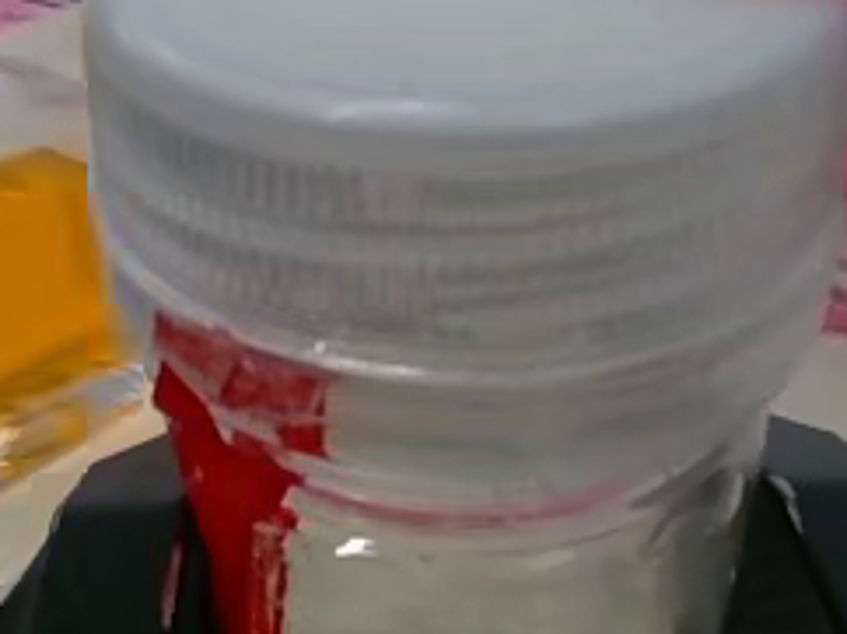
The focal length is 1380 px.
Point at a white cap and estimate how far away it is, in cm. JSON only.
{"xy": [439, 134], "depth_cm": 5.7}
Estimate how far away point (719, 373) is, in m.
0.064
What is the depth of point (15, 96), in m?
0.418
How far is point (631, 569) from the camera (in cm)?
7.0
